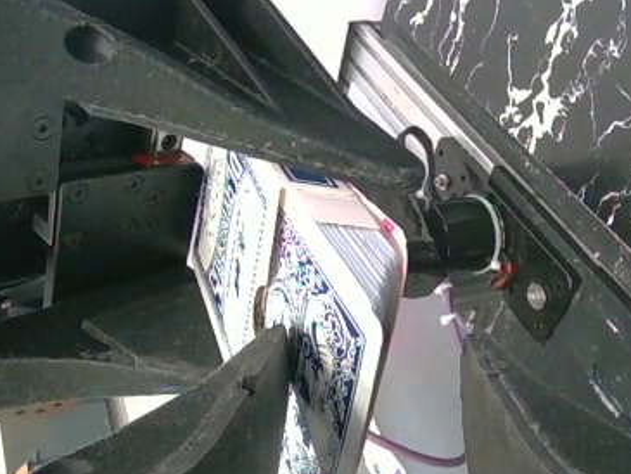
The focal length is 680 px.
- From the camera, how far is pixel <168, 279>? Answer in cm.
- roughly 22.8 cm
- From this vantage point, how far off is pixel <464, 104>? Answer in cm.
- roughly 57.4 cm
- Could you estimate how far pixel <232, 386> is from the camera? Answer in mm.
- roughly 107 mm
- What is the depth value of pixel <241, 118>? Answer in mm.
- roughly 155 mm
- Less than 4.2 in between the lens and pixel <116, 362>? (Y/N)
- N
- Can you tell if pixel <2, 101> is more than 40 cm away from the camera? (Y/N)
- N
